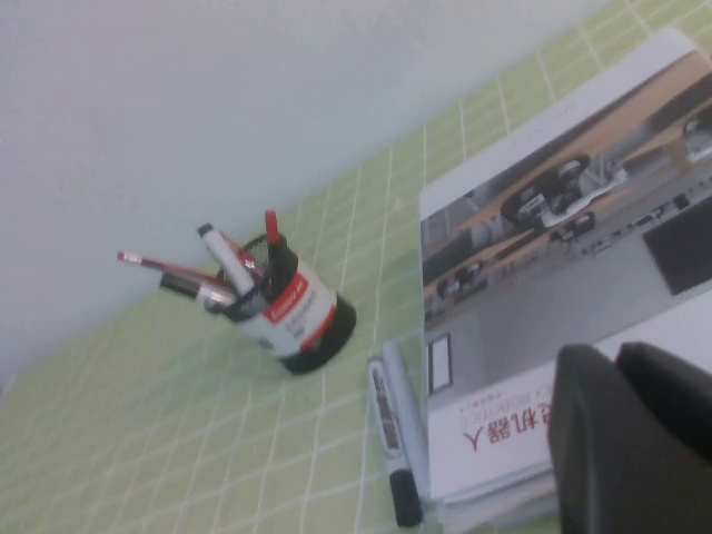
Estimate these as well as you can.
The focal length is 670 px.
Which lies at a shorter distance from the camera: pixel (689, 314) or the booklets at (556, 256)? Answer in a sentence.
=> Pixel (689, 314) is closest.
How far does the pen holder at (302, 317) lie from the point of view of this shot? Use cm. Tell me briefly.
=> Approximately 53.8 cm.
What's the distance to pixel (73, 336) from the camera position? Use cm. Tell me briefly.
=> Around 111.0 cm.
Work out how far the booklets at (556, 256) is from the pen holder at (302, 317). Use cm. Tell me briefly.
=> About 23.0 cm.
